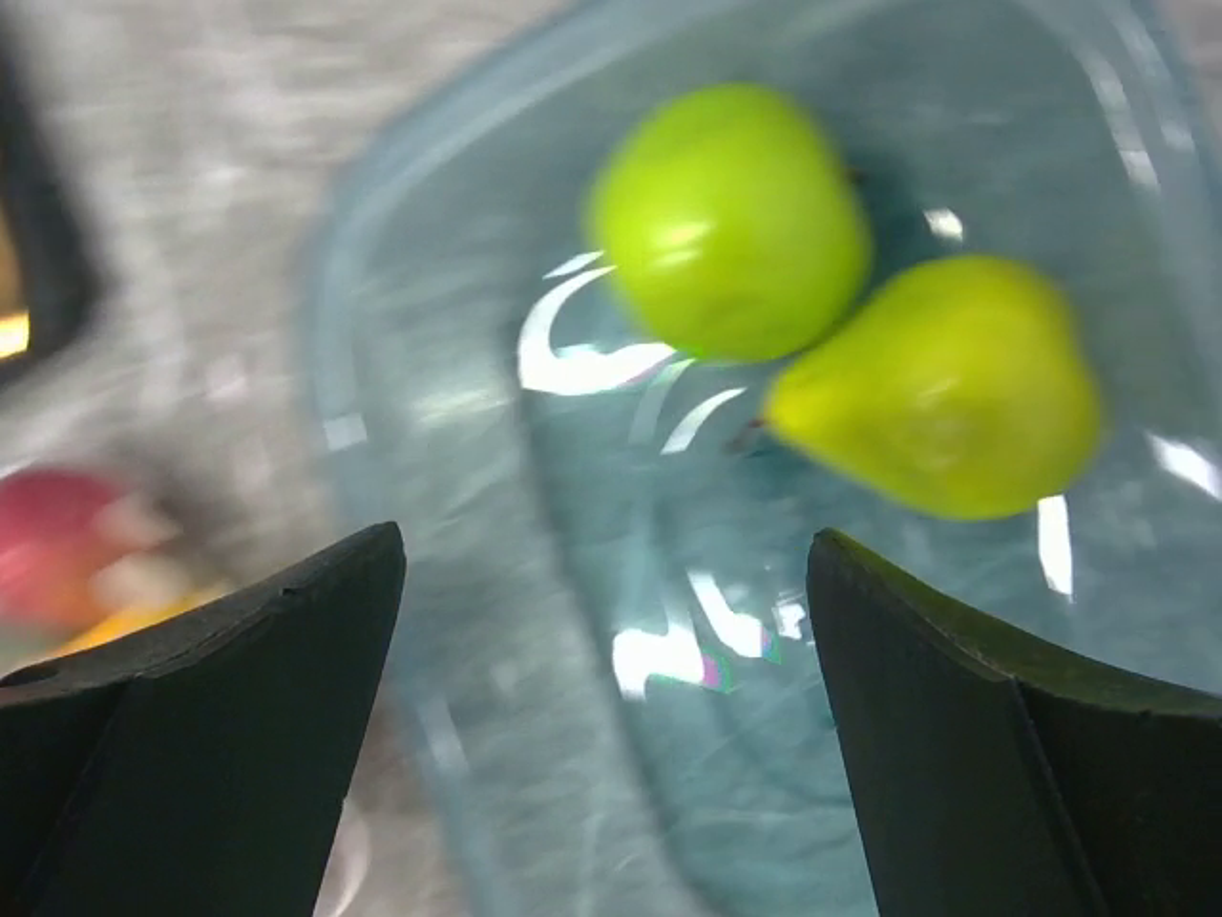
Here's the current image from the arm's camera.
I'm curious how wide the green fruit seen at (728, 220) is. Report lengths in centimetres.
about 6.9 cm
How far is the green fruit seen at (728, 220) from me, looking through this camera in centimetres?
about 19.2 cm
